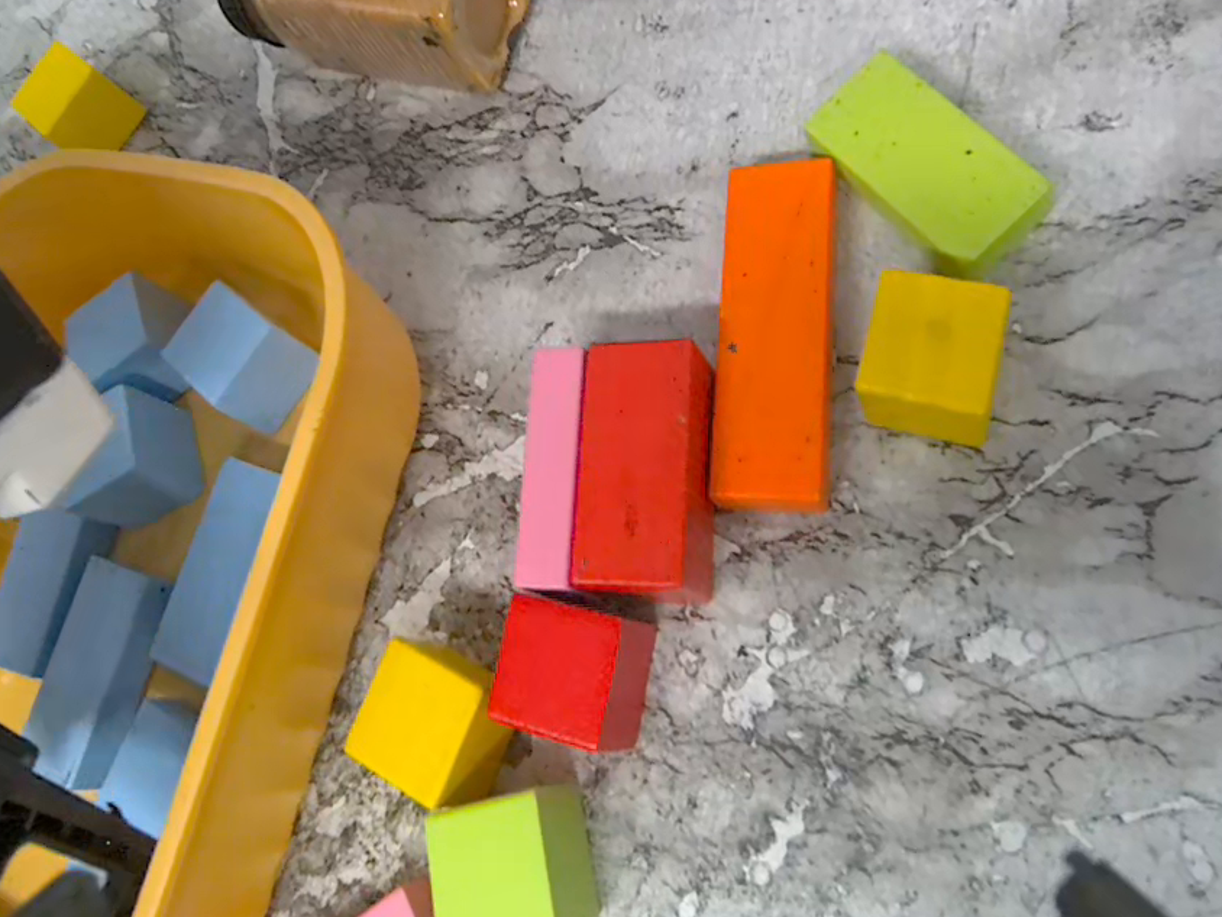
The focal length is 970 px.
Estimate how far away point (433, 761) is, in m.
0.242
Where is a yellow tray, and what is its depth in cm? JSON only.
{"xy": [76, 222], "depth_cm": 31.9}
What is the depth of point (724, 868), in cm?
23.9
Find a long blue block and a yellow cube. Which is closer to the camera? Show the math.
Long blue block: at (57, 542), depth ~ 32.6 cm
Yellow cube: at (934, 344), depth ~ 23.0 cm
Depths: 23.0 < 32.6
Closer to the camera: yellow cube
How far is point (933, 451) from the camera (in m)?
0.251
